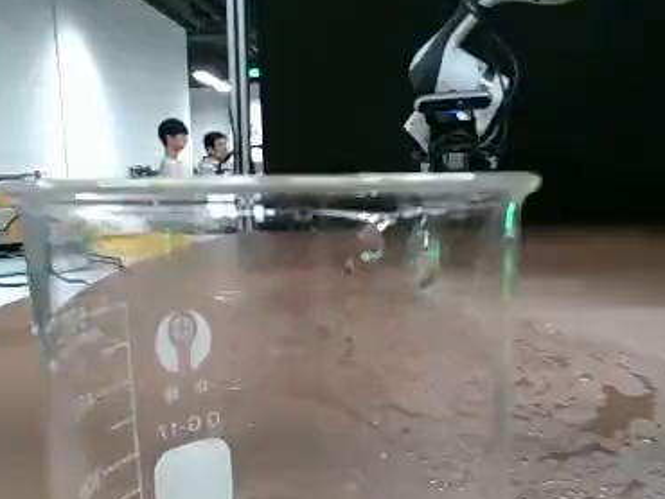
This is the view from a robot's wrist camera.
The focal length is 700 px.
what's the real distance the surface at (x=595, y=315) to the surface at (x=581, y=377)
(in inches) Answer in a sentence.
The 3D distance between the surface at (x=595, y=315) and the surface at (x=581, y=377) comes to 7.5 in.
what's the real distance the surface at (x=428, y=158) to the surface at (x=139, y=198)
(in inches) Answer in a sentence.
The 3D distance between the surface at (x=428, y=158) and the surface at (x=139, y=198) comes to 37.5 in.
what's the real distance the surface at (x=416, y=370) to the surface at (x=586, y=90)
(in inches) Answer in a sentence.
The 3D distance between the surface at (x=416, y=370) and the surface at (x=586, y=90) comes to 64.1 in.
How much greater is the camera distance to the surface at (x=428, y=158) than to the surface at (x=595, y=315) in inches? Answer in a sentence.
Taking the surface at (x=595, y=315) as the reference, the surface at (x=428, y=158) is farther away by 17.6 in.
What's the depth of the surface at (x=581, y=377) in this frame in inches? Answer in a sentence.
The estimated depth of the surface at (x=581, y=377) from the camera is 16.1 in.
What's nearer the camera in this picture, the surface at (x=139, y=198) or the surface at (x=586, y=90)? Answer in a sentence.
Of the surface at (x=586, y=90) and the surface at (x=139, y=198), the one nearer the lens is the surface at (x=139, y=198).
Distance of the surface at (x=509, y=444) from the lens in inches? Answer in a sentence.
The camera sees the surface at (x=509, y=444) at a depth of 12.2 in.
